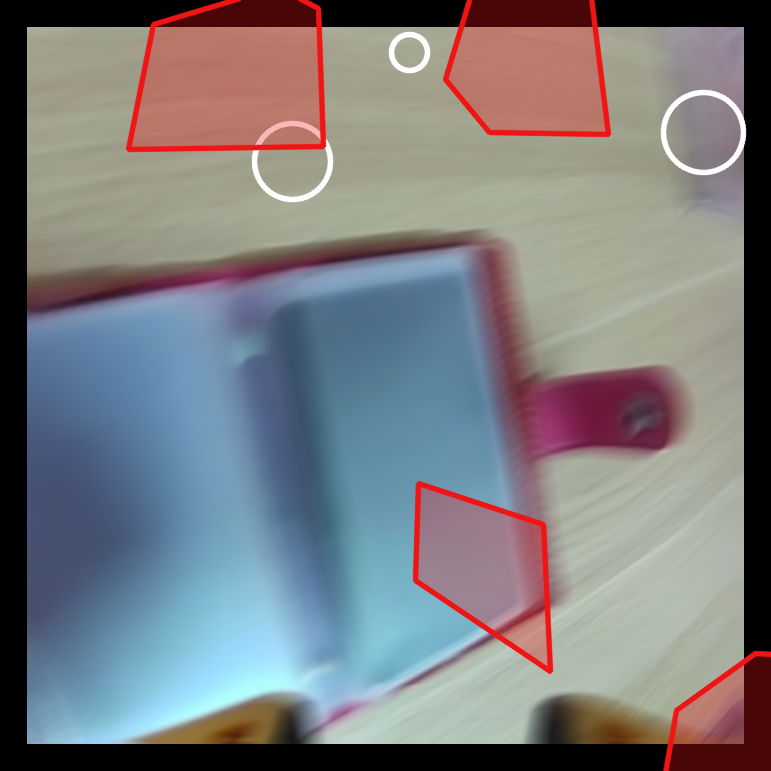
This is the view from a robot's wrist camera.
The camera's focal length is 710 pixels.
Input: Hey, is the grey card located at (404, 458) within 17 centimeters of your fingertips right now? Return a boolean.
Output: True
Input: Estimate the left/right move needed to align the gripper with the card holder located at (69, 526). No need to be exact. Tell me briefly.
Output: Just about 6 centimeters to the left.
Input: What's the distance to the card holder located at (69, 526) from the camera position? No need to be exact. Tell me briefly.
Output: 11 centimeters or so.
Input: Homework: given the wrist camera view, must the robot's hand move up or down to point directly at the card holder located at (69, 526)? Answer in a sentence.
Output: Go up to aim at the card holder located at (69, 526).
